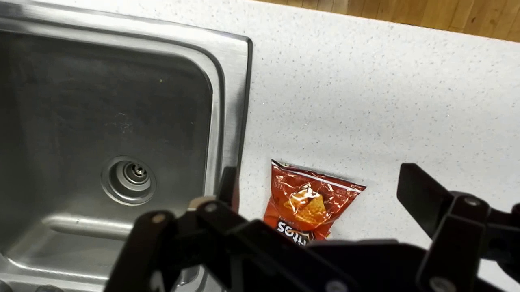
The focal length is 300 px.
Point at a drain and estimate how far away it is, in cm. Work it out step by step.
Location: (127, 174)
Opposite edges: (102, 171), (154, 190)
Apparent span = √((154 − 102)² + (190 − 171)²) = 55 px
Physical span ≈ 11.3 cm
Depth = focal length × physical span / apparent span = 300 × 11.3 / 55 = 61.6 cm
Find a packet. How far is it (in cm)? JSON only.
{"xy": [313, 196], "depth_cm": 40.7}
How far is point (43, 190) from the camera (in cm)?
60.2
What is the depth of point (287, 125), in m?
0.417
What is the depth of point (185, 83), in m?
0.522
